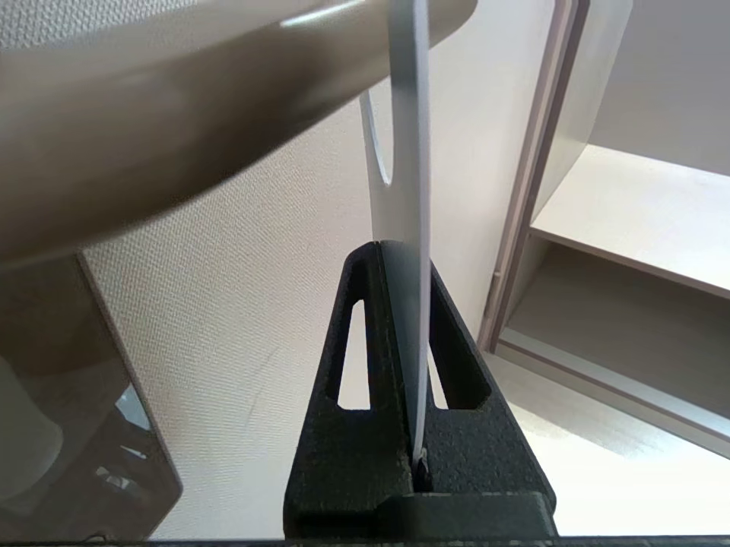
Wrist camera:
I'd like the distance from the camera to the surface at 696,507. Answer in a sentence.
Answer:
It's roughly 0.984 meters from the lens.
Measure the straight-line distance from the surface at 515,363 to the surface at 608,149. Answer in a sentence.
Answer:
That's roughly 0.591 meters.
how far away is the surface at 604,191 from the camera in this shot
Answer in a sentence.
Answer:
The surface at 604,191 sits about 1.130 meters away.
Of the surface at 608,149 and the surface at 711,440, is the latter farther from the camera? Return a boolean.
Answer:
false
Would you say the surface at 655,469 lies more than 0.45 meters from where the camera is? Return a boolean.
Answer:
true
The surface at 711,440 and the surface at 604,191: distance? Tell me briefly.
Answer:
Around 0.569 meters.
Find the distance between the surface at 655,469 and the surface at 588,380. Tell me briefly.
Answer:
About 0.214 meters apart.
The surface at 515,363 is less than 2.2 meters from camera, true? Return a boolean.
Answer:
true
